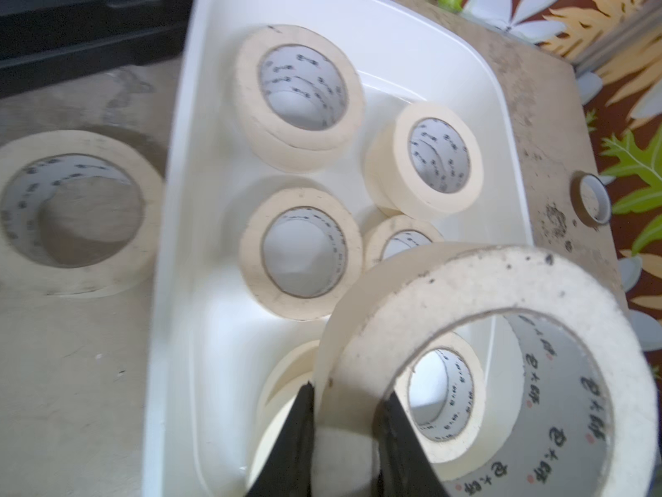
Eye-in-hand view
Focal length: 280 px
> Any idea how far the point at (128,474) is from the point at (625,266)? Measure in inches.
32.3 inches
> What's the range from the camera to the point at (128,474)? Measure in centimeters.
22.3 centimeters
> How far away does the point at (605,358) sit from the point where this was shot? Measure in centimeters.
8.1 centimeters
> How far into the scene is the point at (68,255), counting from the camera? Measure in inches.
9.3 inches
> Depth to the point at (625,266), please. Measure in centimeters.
52.6 centimeters
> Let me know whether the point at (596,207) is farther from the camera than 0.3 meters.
Yes
